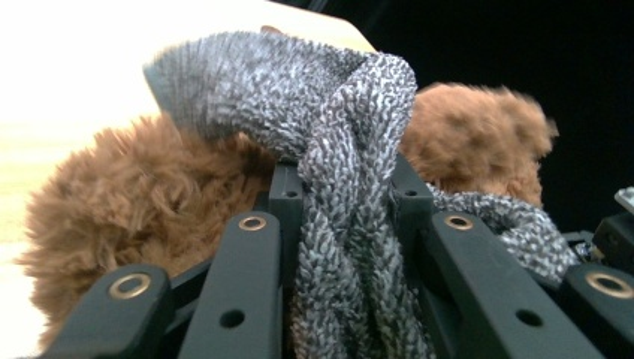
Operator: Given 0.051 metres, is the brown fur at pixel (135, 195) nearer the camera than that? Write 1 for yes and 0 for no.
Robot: 0
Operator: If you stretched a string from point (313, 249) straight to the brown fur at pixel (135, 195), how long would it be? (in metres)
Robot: roughly 0.055 metres
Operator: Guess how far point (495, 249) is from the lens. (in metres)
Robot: roughly 0.067 metres
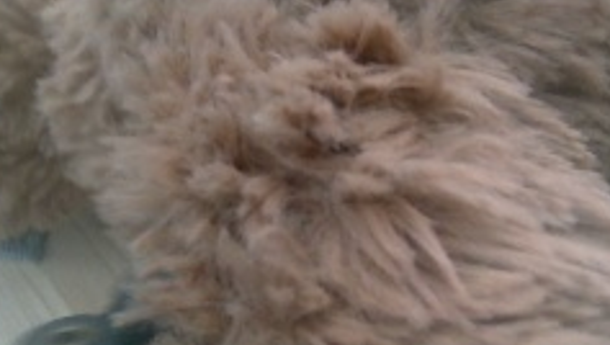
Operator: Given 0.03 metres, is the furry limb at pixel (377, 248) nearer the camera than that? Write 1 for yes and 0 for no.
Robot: 0
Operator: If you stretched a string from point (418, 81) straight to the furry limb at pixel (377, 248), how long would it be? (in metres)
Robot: roughly 0.022 metres
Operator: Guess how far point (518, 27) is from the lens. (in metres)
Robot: roughly 0.077 metres
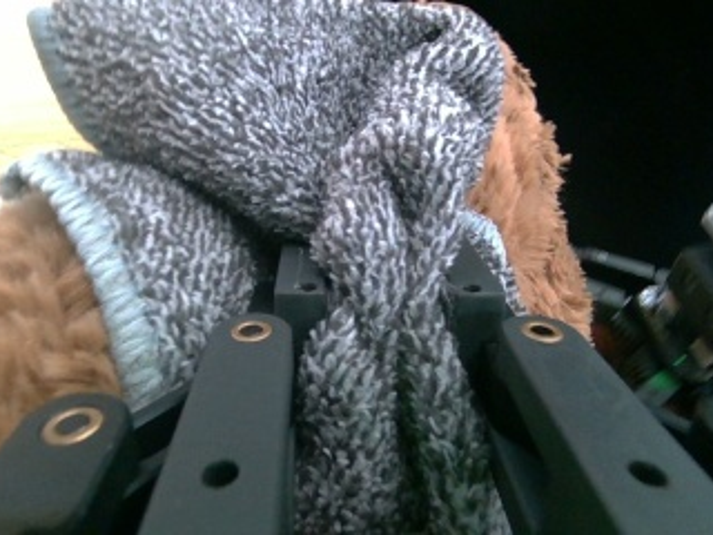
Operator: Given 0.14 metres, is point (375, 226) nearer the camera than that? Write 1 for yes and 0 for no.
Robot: 1
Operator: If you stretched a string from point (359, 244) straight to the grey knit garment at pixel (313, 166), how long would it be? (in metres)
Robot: roughly 0.023 metres
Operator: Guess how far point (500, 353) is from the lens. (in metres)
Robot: roughly 0.075 metres
